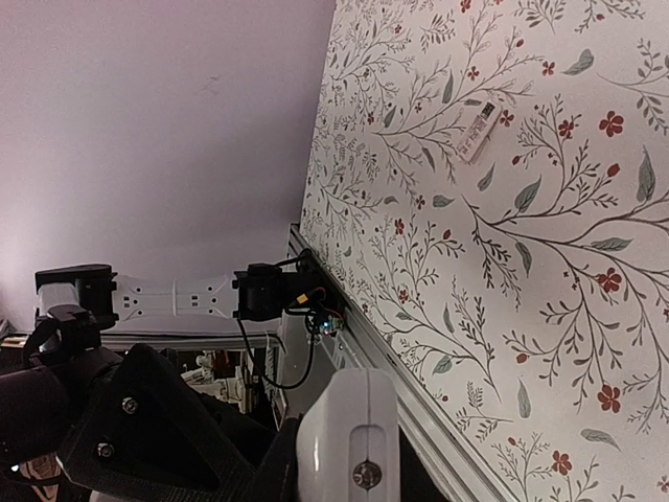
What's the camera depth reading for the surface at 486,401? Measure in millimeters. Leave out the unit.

262

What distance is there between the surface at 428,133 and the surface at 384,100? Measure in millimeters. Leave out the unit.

112

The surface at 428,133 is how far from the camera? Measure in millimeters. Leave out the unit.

342

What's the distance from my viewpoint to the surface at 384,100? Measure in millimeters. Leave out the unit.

423

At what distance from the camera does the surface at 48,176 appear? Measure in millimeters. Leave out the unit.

550

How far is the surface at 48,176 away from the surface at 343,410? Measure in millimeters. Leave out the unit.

781

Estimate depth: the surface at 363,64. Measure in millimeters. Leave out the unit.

474

